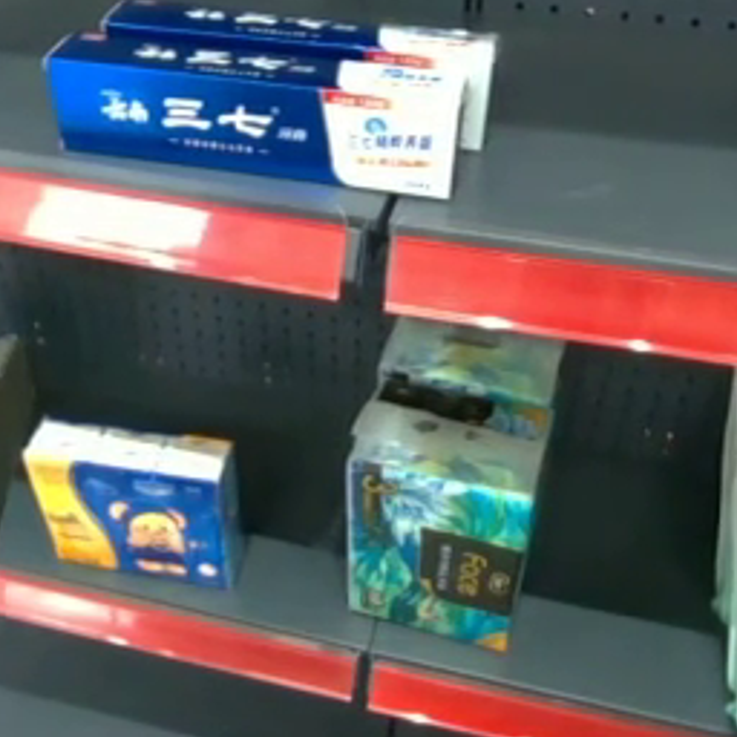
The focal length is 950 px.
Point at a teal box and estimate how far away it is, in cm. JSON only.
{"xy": [439, 473], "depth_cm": 64.9}
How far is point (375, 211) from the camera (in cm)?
49.9
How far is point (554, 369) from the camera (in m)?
0.735
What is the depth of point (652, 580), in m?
0.828
